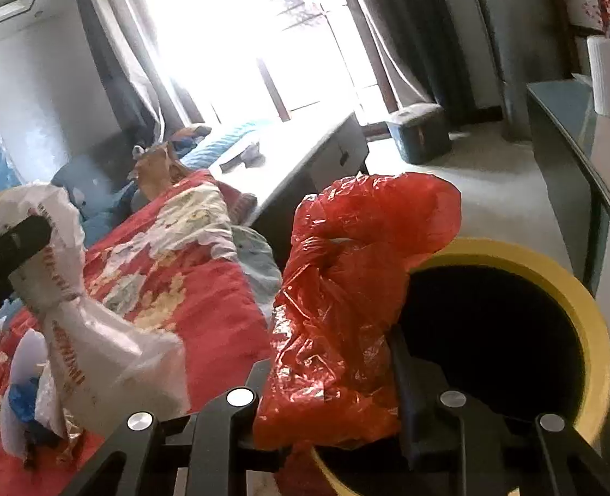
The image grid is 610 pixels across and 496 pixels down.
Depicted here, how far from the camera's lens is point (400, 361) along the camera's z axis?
9.1 cm

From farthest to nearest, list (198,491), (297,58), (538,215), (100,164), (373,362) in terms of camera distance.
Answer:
(100,164) > (297,58) > (538,215) > (373,362) > (198,491)

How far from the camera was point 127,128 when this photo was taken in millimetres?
2424

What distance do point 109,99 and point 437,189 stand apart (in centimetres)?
307.5

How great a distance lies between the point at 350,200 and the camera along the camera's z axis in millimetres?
139

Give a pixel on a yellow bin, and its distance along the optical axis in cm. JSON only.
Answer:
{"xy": [595, 330], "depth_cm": 16.8}

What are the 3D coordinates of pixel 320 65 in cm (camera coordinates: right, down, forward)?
(8.0, -129.0, 211.4)

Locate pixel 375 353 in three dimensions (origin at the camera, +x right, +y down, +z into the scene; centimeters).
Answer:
(2.2, 3.3, 10.0)

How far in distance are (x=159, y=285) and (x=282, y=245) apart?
570mm

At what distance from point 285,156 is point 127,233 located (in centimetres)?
65.6

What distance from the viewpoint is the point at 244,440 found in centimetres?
6.8

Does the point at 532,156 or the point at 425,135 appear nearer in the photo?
the point at 532,156

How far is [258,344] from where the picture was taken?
23.4cm

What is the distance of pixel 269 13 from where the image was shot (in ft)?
6.46

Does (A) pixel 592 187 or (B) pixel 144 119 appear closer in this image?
(A) pixel 592 187

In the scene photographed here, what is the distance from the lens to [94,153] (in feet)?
8.48

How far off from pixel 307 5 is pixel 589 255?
2233mm

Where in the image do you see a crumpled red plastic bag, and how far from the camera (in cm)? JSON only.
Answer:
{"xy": [349, 286], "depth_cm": 11.3}

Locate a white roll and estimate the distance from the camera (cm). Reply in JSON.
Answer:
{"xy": [608, 76], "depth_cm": 43.7}

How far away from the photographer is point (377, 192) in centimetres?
13.8
